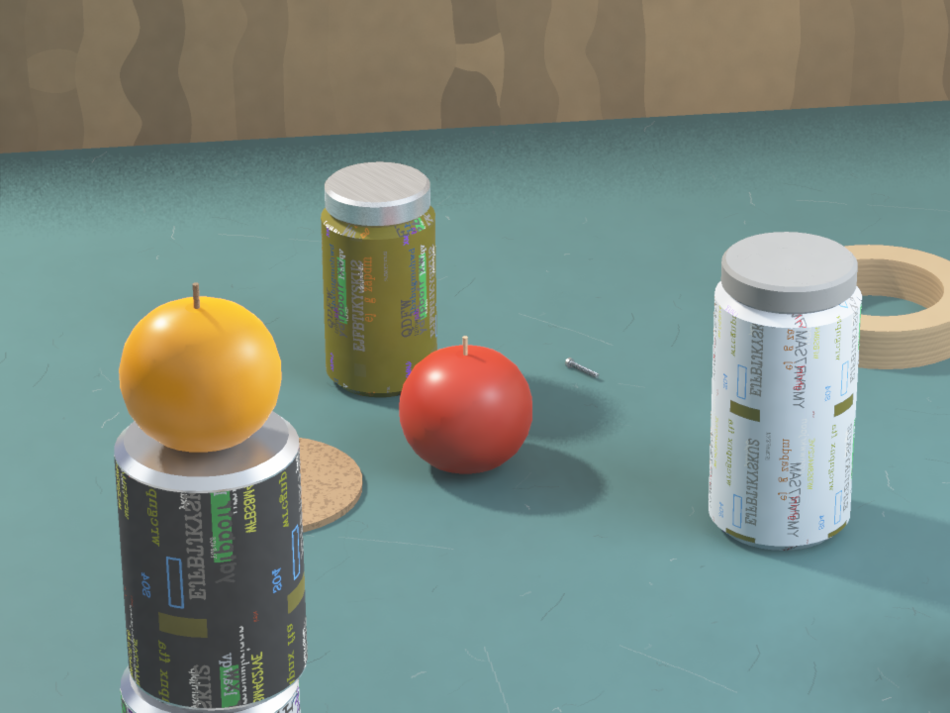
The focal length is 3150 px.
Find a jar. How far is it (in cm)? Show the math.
Location: (784, 390)
Edges: (779, 550), (790, 232)
Size in pixels = √((790 − 779)² + (550 − 232)²) = 318 px
Actual size ≈ 16.1 cm
Distance = focal length × actual size ÷ size in pixels = 3150 × 16.1 ÷ 318 = 159.5 cm
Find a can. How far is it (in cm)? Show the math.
Location: (213, 568)
Edges: (121, 570), (303, 558)
Size in pixels = √((303 − 121)² + (570 − 558)²) = 182 px
Actual size ≈ 7.3 cm
Distance = focal length × actual size ÷ size in pixels = 3150 × 7.3 ÷ 182 = 126.3 cm
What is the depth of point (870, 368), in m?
1.78
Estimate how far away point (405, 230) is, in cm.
170.8
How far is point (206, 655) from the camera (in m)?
1.26
